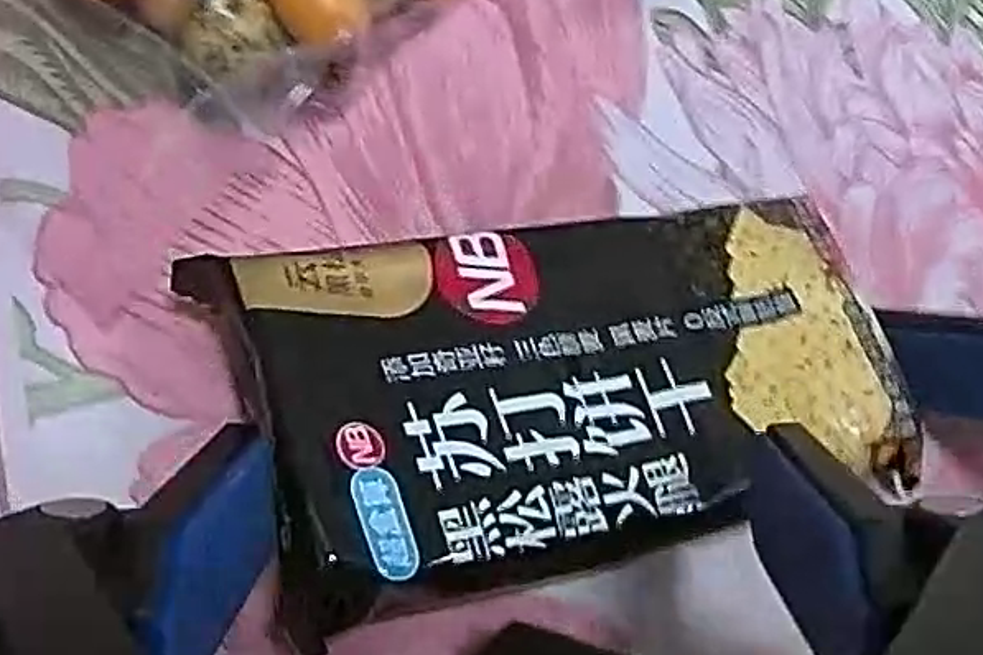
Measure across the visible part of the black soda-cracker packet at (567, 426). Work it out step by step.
Real span ≈ 5.4 cm
Edges: (512, 227), (607, 566)
Span in the image = sqrt((607 - 512)^2 + (566 - 227)^2) = 352 px
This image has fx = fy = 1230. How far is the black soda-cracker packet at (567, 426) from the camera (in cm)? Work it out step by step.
Depth = focal length * real span / span in the image = 1230 * 5.4 / 352 = 18.9 cm
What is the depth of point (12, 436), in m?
0.172
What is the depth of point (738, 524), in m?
0.185
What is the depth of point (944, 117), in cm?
26.2
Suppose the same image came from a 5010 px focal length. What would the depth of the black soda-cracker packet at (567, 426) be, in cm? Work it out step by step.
Depth = focal length * real span / span in the image = 5010 * 5.4 / 352 = 76.9 cm
